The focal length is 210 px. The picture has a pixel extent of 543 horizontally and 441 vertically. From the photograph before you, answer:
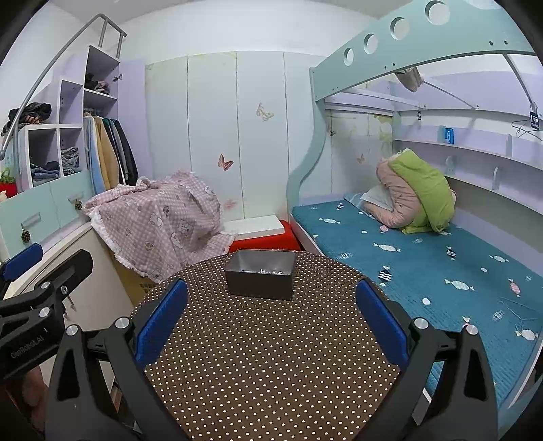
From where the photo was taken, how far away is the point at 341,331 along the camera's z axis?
319 mm

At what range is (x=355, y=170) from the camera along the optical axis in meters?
1.802

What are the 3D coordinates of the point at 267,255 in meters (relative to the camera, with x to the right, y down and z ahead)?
(-0.007, 0.082, 0.490)

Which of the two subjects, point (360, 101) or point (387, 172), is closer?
point (387, 172)

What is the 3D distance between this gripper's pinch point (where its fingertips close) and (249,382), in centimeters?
23.3

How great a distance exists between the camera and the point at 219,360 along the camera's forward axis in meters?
0.279

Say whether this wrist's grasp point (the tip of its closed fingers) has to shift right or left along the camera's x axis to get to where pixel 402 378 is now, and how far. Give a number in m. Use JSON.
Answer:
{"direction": "right", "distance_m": 0.040}

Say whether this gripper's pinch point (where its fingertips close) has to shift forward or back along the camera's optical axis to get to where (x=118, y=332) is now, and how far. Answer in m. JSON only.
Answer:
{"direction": "back", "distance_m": 0.071}

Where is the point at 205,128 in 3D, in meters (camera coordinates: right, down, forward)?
(-0.511, -0.728, 1.467)

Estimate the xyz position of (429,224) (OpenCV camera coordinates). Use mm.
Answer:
(1087, 21, 1138)

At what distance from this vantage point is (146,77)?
1.184 meters

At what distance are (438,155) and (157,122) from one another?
227.2 cm

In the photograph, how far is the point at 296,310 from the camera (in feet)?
1.268

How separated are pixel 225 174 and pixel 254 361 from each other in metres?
1.516

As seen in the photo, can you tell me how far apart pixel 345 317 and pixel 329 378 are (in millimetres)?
136

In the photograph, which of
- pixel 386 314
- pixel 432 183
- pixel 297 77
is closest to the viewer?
pixel 386 314

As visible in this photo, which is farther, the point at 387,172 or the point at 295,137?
the point at 295,137

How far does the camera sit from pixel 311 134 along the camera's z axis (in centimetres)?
162.7

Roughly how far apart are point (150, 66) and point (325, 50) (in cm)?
151.9

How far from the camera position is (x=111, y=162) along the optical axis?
1.010 metres

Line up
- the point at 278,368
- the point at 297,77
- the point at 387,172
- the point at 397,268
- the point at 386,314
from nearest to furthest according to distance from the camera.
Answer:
the point at 386,314 → the point at 278,368 → the point at 397,268 → the point at 387,172 → the point at 297,77

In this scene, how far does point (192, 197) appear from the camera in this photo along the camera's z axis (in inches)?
50.56

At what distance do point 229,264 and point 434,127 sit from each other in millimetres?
1878

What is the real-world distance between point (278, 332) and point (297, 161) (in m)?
1.538

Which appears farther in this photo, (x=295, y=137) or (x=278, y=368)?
(x=295, y=137)

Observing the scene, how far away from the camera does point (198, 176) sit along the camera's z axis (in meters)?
1.588

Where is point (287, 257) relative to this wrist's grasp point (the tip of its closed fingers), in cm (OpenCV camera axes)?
(3.8, 4.7, 35.0)
